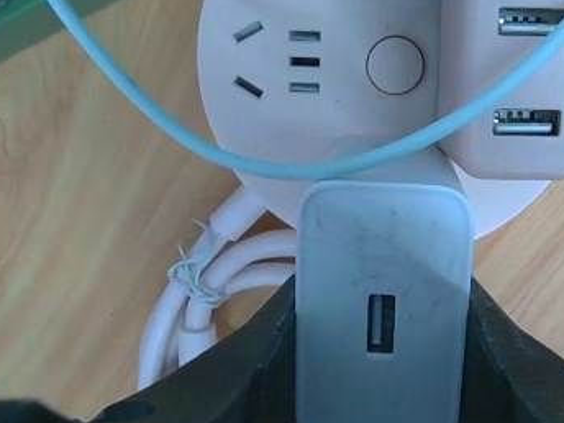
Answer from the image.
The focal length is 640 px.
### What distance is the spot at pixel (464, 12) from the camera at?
4.3 in.

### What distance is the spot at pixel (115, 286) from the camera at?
8.6 in.

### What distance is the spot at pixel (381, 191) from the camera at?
4.2 in.

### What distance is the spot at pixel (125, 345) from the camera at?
8.8 in.

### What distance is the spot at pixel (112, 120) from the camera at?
8.1 in.

